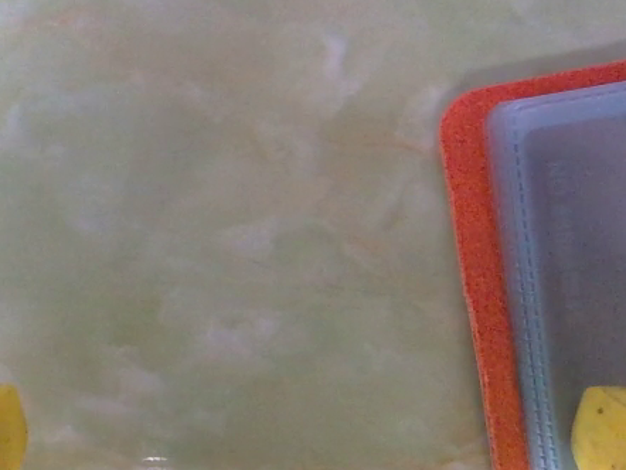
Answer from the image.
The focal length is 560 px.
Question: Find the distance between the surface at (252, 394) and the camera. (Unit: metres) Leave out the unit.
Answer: 0.10

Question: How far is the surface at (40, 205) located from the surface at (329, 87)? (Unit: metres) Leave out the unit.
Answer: 0.06

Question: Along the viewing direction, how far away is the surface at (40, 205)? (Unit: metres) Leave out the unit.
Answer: 0.10

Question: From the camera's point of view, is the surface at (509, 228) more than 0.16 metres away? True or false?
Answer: false

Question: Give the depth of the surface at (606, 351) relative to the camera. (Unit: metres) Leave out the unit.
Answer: 0.10

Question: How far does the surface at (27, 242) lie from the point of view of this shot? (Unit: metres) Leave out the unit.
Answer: 0.10

